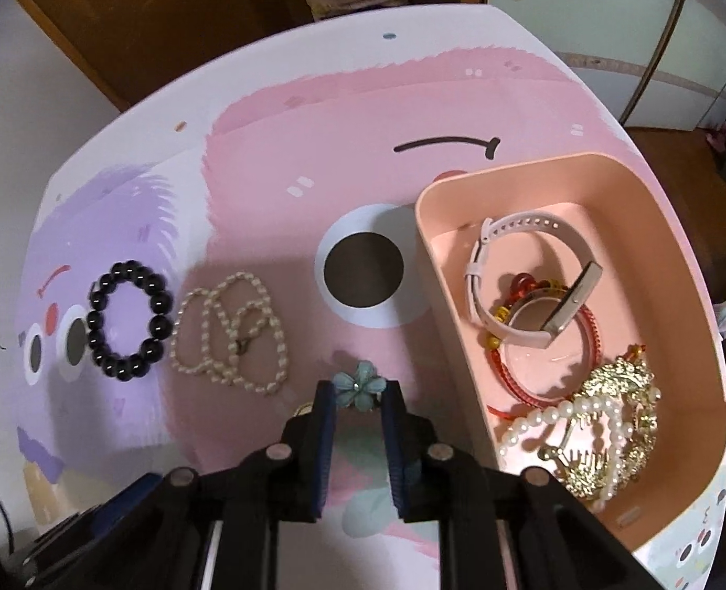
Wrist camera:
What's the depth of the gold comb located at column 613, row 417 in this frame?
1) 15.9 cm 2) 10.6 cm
2)

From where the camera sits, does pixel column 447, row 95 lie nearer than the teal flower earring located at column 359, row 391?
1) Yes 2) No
2)

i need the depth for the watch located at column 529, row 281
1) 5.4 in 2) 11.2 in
1)

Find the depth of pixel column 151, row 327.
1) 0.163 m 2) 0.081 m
1)

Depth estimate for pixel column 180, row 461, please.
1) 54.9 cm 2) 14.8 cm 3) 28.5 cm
2)

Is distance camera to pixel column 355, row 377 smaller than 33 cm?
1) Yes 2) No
1)

